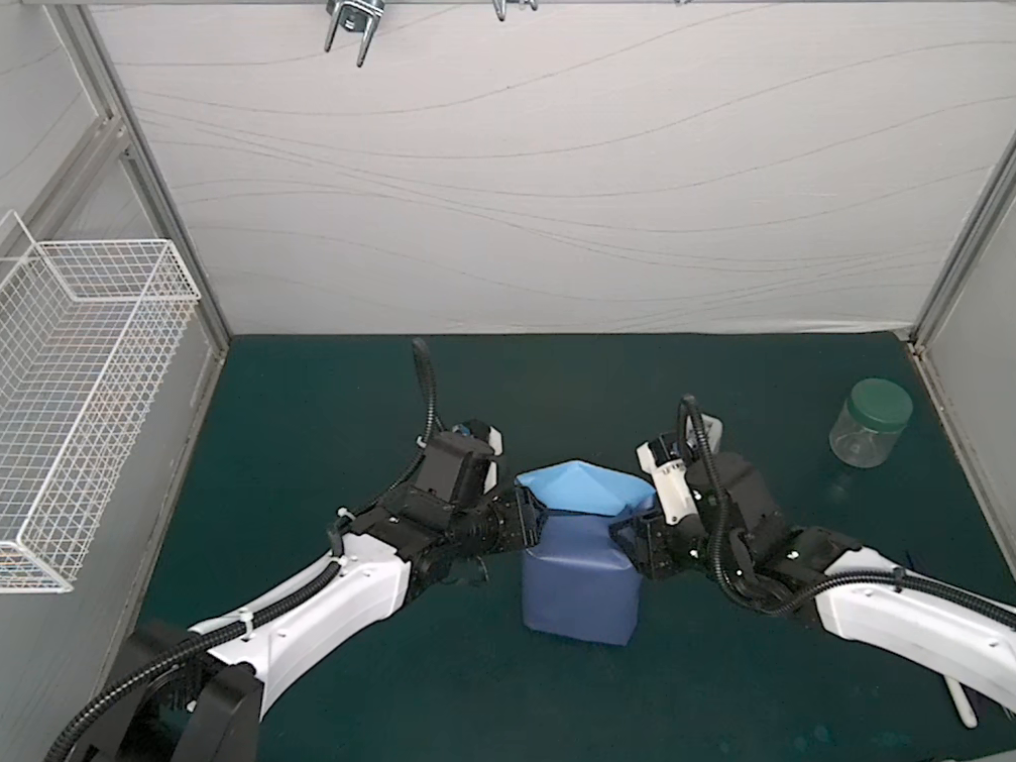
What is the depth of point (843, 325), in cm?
127.4
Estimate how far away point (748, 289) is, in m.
1.216
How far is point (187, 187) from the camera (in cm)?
105.8
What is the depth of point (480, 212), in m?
1.102
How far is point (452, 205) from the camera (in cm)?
108.5
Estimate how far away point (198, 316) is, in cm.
120.3
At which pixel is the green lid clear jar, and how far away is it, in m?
(868, 431), 1.027 m
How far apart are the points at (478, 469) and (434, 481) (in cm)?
4.3
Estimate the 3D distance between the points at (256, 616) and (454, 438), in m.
0.276
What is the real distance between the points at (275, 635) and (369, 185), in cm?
73.8
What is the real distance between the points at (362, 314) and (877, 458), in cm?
84.3
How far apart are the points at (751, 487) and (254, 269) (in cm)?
86.9
